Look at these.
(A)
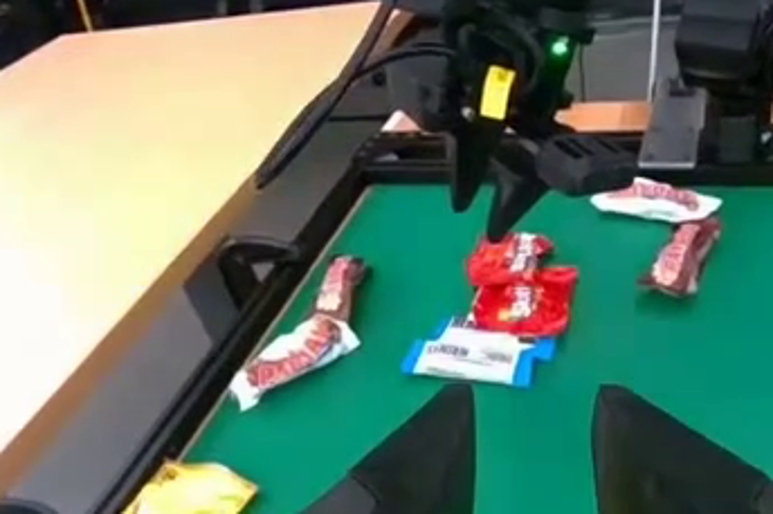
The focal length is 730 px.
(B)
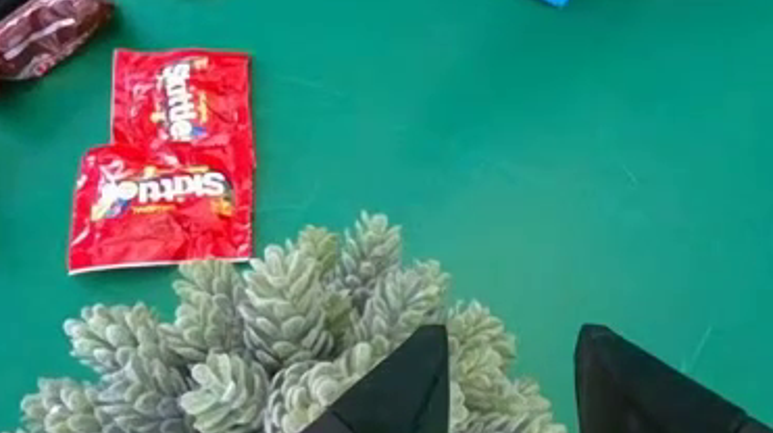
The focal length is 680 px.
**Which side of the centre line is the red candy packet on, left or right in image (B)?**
left

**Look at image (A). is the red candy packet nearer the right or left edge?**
right

